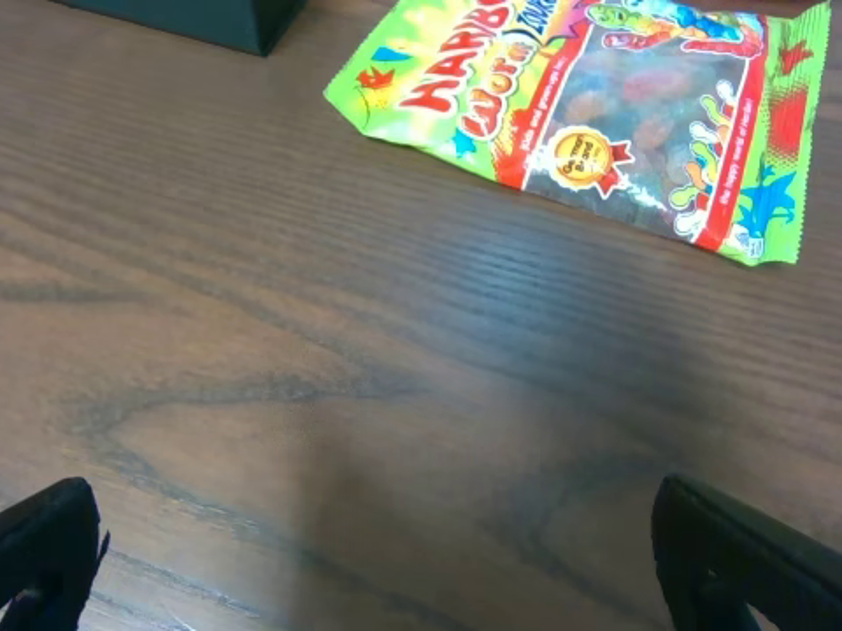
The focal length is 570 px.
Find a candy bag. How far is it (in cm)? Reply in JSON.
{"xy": [627, 106], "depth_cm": 22.4}
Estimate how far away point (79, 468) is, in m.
0.180
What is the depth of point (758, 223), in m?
0.207
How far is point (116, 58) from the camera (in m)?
0.268
